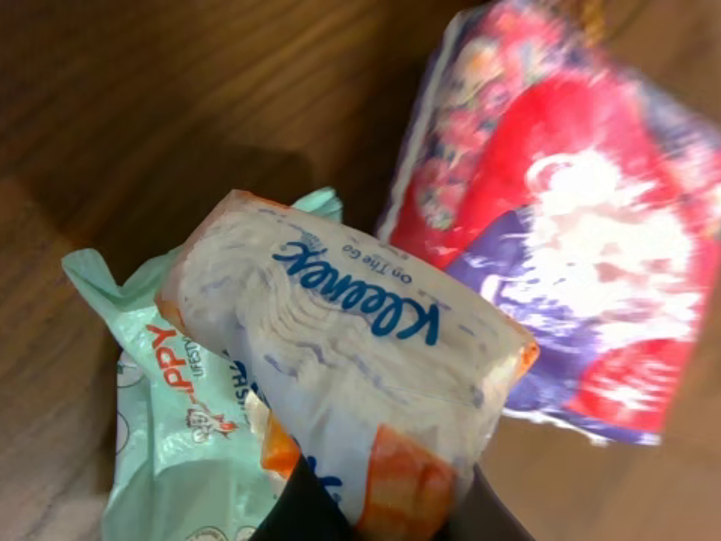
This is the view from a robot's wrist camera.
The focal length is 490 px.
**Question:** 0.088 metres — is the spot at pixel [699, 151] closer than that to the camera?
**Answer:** no

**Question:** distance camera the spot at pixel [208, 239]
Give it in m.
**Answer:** 0.089 metres

